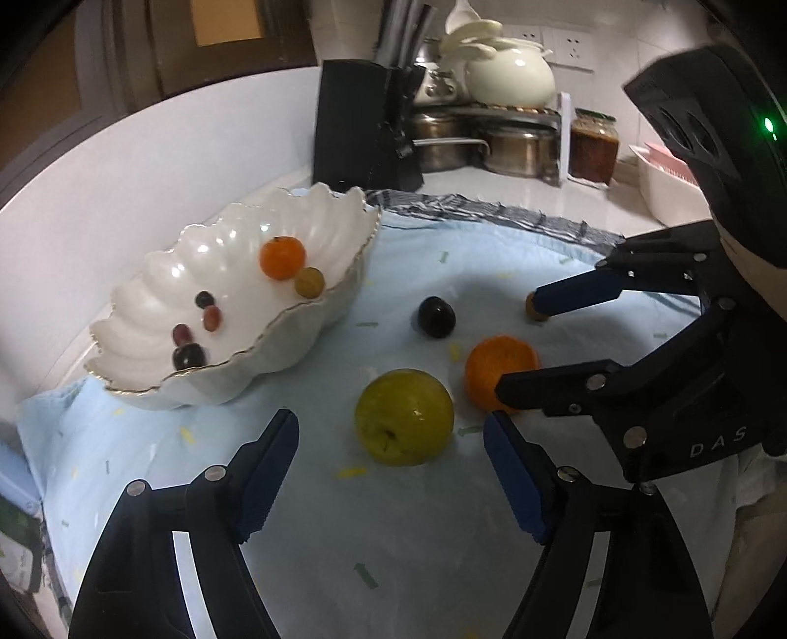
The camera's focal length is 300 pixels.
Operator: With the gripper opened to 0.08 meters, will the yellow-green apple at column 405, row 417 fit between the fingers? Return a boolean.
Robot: true
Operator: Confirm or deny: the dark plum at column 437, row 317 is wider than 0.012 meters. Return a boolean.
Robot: true
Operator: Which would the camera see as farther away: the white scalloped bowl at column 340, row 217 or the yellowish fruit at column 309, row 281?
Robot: the white scalloped bowl
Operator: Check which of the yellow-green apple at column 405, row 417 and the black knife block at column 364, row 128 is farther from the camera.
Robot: the black knife block
